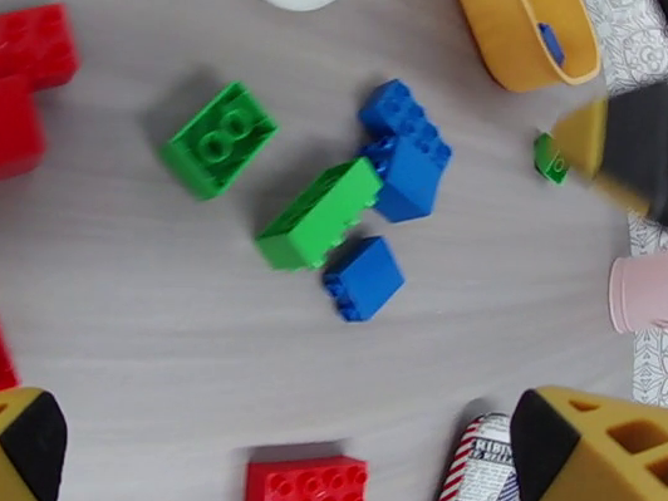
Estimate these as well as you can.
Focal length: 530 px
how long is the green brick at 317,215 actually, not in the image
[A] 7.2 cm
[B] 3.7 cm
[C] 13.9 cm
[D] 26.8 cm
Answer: A
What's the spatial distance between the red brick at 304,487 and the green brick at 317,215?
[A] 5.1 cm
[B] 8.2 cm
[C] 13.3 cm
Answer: C
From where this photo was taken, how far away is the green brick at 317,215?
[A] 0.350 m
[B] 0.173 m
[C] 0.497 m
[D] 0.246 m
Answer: D
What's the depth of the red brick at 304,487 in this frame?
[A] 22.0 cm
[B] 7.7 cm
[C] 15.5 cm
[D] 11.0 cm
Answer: A
